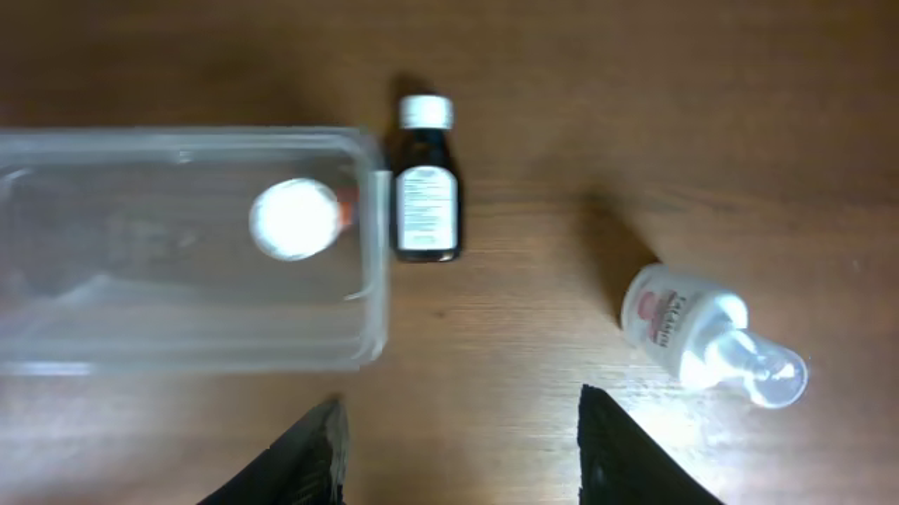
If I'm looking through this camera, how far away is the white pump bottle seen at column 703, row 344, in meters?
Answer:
It's about 0.249 m away.
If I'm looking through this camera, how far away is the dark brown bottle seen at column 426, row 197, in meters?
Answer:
It's about 0.305 m away.
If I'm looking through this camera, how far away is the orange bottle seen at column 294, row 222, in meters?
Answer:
It's about 0.201 m away.
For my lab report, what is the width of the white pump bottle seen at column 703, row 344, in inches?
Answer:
I'd put it at 2.3 in.
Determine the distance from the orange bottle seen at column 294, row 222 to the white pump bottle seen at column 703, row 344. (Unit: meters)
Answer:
About 0.223 m.
